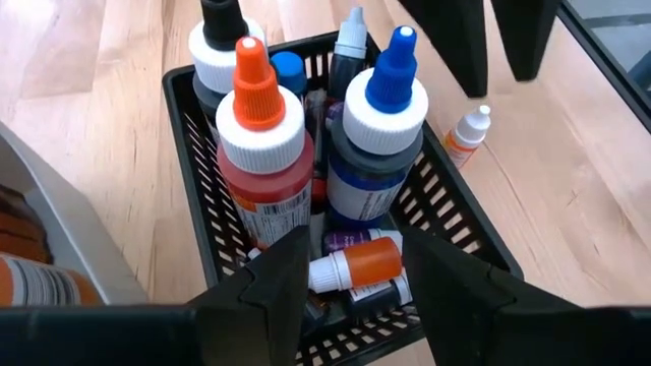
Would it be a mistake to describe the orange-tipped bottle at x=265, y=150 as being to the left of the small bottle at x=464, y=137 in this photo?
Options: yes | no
no
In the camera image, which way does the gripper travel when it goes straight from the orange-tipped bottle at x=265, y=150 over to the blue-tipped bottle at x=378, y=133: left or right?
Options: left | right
right
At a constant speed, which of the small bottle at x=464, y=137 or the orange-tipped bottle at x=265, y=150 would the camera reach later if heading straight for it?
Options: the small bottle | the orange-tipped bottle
the small bottle
